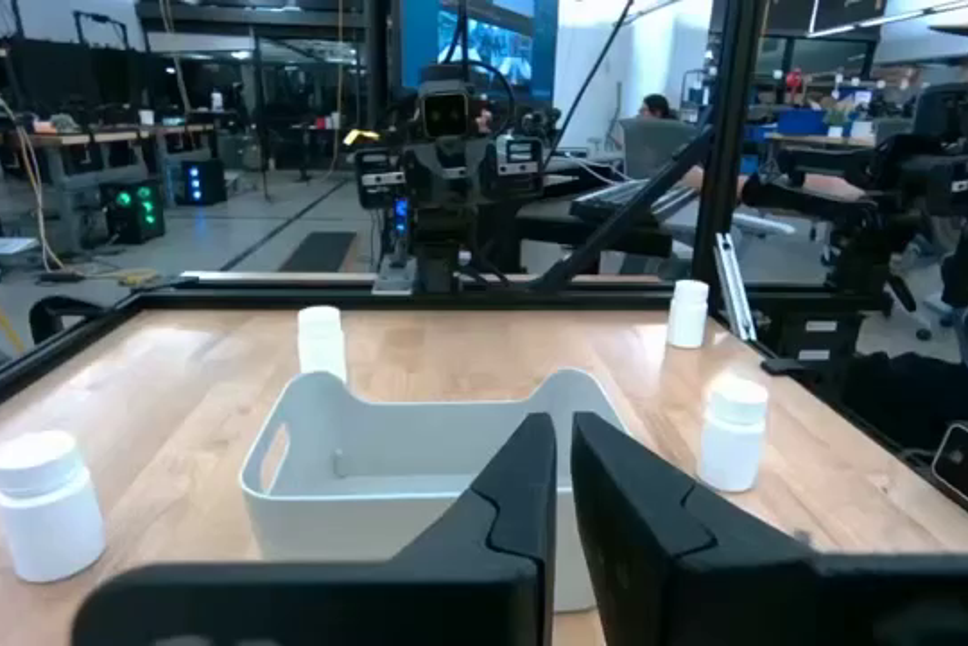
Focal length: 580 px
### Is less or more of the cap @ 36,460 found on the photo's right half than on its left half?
less

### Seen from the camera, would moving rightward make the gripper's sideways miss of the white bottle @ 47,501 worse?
yes

